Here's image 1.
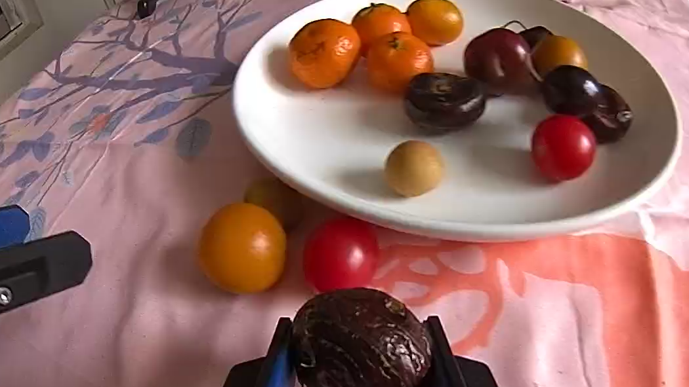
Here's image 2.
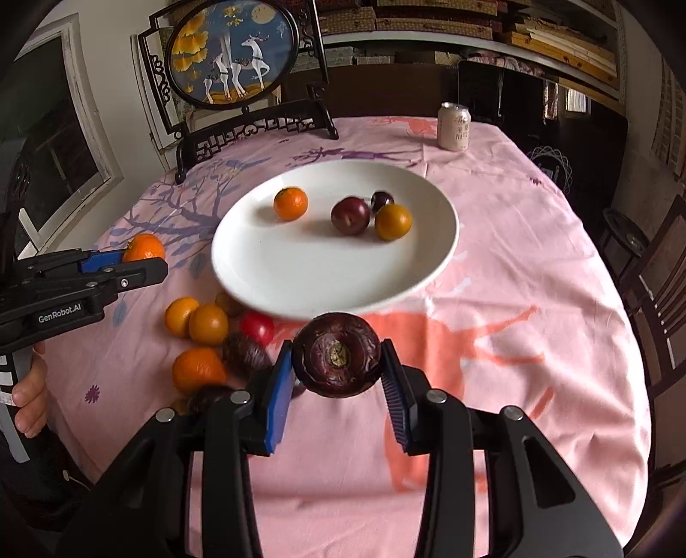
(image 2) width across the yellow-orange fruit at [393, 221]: 39 millimeters
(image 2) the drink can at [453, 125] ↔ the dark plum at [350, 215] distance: 325 millimeters
